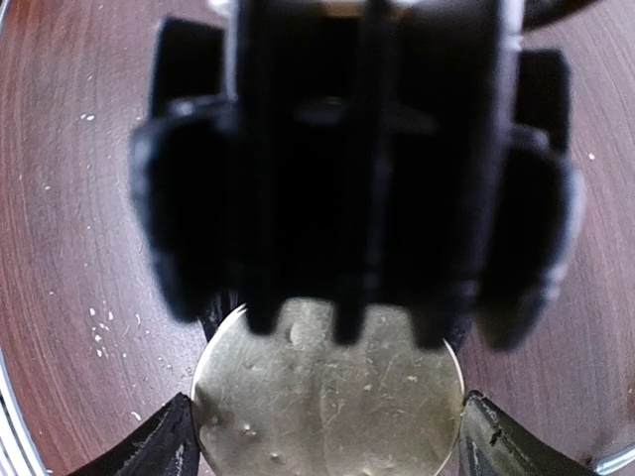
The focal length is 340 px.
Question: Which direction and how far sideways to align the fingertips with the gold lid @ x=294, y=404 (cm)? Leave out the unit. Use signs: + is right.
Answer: -1.0

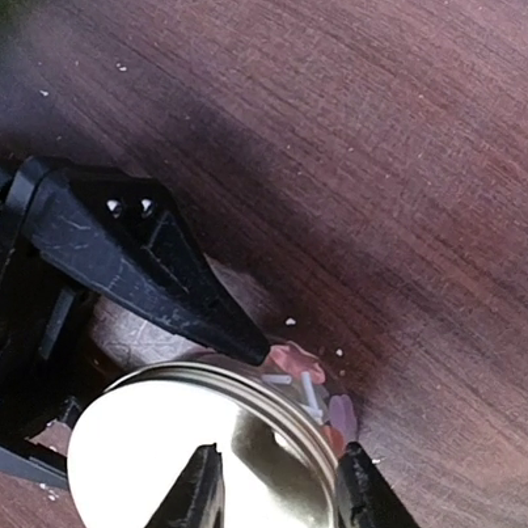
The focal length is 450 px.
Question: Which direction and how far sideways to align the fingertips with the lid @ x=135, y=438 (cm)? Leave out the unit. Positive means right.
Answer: -3.8

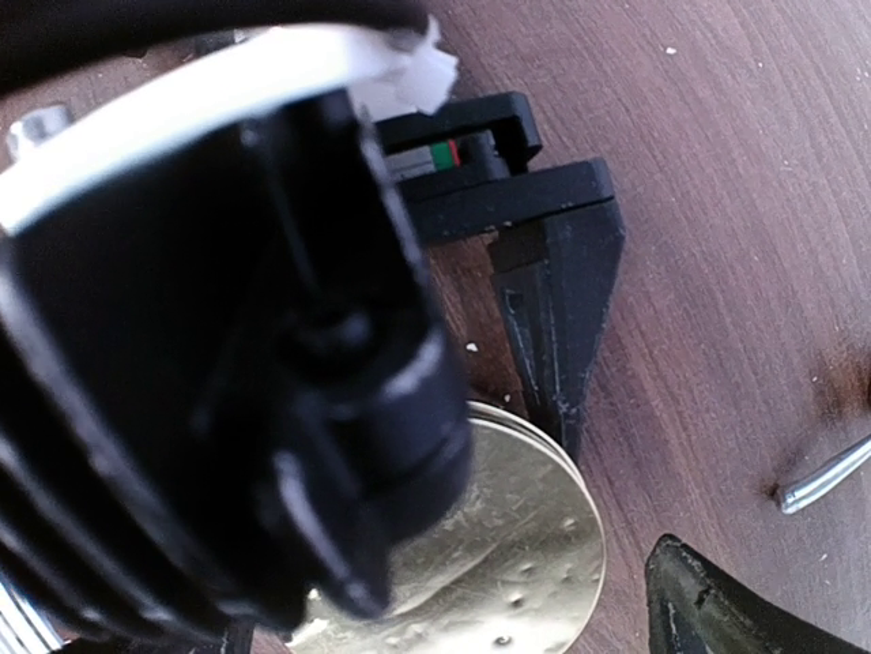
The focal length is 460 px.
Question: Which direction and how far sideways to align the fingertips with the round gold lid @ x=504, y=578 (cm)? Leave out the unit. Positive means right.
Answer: 1.3

